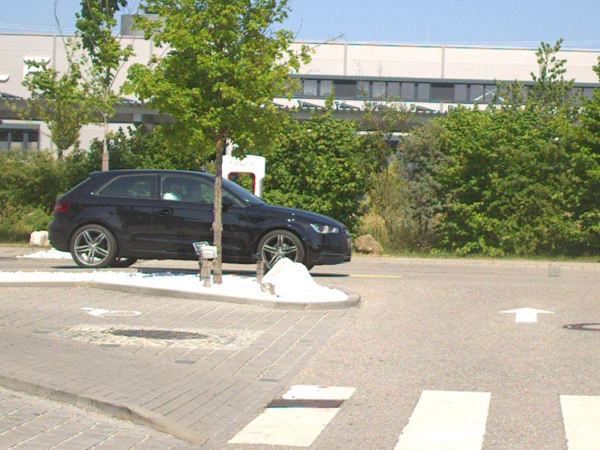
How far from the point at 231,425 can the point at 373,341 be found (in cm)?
490

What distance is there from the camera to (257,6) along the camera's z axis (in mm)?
20871

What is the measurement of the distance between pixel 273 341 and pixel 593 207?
63.6ft

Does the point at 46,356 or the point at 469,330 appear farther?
the point at 469,330

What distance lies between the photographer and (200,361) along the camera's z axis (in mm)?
15128

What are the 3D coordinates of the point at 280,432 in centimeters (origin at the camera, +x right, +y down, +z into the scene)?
(-12, 126, 1153)

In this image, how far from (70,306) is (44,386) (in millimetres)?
6503

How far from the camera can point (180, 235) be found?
2576 centimetres

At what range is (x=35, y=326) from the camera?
678 inches

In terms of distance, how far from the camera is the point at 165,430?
11448 mm

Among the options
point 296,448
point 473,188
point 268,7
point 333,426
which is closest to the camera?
point 296,448

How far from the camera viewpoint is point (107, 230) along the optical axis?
26027 millimetres

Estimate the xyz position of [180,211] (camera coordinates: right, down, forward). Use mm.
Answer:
(-1639, -186, 25829)

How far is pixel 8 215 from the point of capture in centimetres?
3912

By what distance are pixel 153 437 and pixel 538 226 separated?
966 inches

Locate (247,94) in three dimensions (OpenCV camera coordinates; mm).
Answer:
(-586, -1441, 20970)

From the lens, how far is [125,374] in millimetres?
13712

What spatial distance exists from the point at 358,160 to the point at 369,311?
1681cm

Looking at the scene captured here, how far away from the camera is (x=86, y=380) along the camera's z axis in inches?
516

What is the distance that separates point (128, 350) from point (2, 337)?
1.14m

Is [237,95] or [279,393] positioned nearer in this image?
[279,393]

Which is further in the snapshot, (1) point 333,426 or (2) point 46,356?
(2) point 46,356

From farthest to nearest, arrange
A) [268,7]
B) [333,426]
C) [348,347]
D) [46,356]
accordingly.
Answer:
[268,7] > [348,347] > [46,356] > [333,426]
